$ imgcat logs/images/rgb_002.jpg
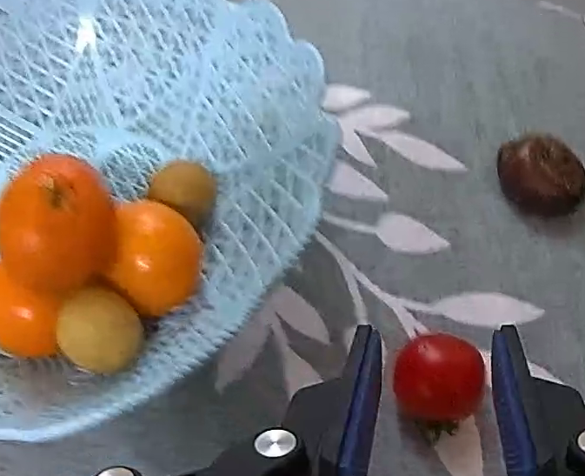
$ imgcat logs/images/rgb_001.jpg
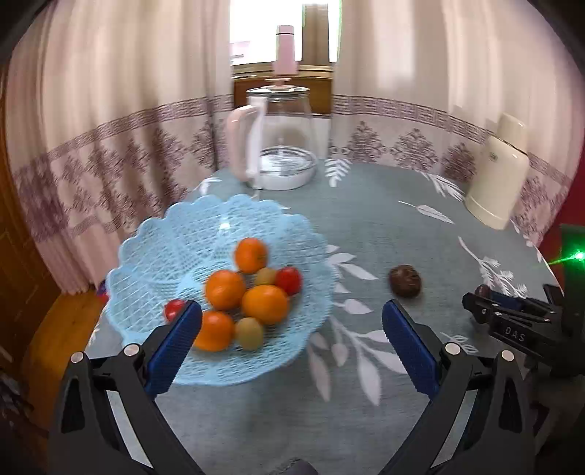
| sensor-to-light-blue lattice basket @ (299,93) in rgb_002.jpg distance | 20.0 cm. |
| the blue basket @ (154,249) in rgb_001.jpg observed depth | 22.3 cm. |
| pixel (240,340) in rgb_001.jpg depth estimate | 16.7 cm. |
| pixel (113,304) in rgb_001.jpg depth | 14.6 cm. |
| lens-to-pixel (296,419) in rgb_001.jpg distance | 13.5 cm. |
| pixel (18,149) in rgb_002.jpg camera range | 23.5 cm. |
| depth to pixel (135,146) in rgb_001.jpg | 51.4 cm. |
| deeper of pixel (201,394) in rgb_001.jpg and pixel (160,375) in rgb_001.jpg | Pixel (201,394) in rgb_001.jpg. |
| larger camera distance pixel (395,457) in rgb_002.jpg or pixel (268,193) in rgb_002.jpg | Pixel (268,193) in rgb_002.jpg. |
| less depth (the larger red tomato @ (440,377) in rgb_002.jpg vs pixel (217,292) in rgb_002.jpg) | The larger red tomato @ (440,377) in rgb_002.jpg. |
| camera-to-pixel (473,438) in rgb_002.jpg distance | 15.7 cm. |
